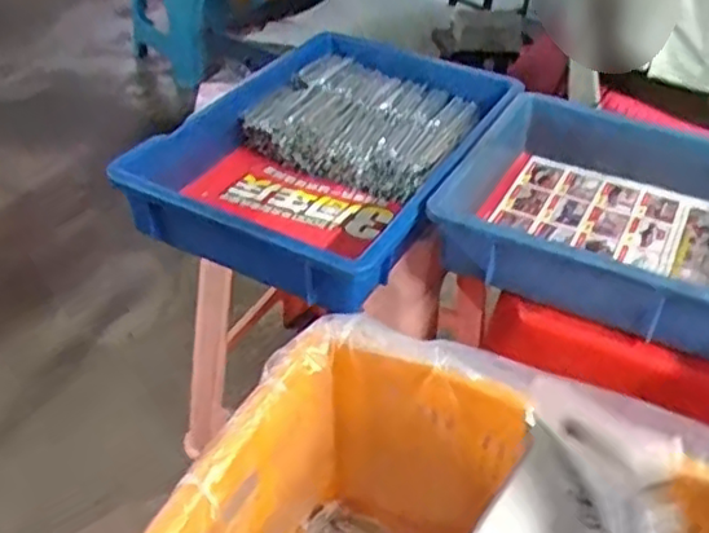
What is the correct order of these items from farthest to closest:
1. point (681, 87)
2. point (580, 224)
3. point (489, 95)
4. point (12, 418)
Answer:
point (12, 418) → point (681, 87) → point (489, 95) → point (580, 224)

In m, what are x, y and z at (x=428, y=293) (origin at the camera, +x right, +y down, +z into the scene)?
(0.079, 0.028, 0.790)

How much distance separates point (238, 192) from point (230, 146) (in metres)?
0.084

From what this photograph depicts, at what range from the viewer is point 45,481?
1226mm

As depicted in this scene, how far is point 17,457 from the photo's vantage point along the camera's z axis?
3.947ft

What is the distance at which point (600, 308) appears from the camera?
648mm

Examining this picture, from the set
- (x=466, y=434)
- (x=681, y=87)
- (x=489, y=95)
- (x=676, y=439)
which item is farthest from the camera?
(x=681, y=87)

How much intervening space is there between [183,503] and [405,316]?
37.5 cm

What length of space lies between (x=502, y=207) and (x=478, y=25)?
1.053m

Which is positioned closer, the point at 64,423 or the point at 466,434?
the point at 466,434

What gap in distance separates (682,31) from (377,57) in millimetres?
400

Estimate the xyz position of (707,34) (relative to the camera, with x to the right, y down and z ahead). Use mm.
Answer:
(455, -300, 960)

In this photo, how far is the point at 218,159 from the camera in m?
0.844

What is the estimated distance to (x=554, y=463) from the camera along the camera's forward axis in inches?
16.47

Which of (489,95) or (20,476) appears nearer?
(489,95)

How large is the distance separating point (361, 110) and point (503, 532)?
0.575m

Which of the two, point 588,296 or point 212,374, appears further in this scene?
point 212,374

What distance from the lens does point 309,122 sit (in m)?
0.823

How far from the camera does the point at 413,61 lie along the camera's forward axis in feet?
3.042

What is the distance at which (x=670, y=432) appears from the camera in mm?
517

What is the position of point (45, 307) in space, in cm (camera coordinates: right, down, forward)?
(-54.3, 7.2, 130.9)

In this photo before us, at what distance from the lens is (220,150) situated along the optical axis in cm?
84.5

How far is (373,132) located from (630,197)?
0.294m
